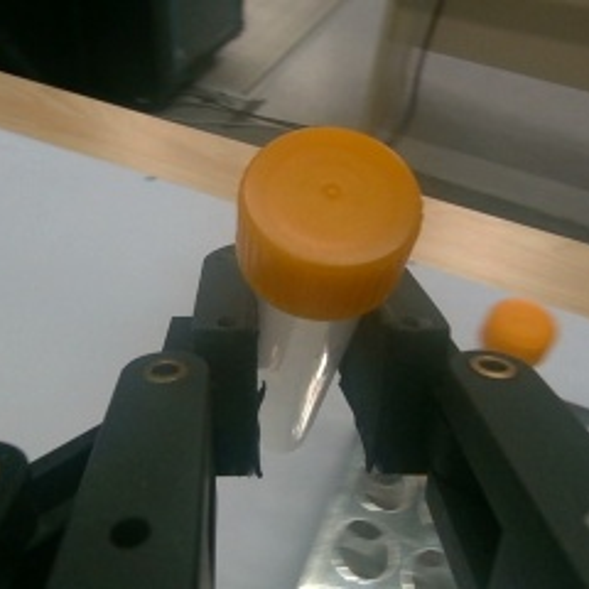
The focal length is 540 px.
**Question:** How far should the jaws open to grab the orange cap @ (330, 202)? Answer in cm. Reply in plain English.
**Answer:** The width of the orange cap @ (330, 202) is 2.2 centimeters.

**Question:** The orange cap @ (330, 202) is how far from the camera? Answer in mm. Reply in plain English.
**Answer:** The orange cap @ (330, 202) lies at roughly 65 millimeters from the camera.

